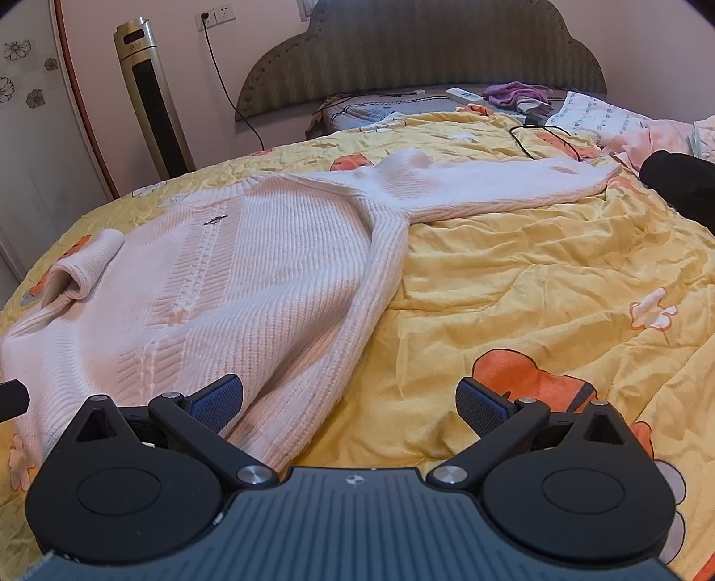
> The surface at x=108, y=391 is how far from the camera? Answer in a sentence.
The camera sees the surface at x=108, y=391 at a depth of 215 mm.
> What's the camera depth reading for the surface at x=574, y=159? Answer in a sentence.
In camera coordinates, the surface at x=574, y=159 has a depth of 458 mm.
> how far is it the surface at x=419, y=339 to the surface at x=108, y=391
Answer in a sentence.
The direct distance between the surface at x=419, y=339 and the surface at x=108, y=391 works out to 254 mm.
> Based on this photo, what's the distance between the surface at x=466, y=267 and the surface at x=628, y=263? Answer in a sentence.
The distance from the surface at x=466, y=267 to the surface at x=628, y=263 is 178 mm.
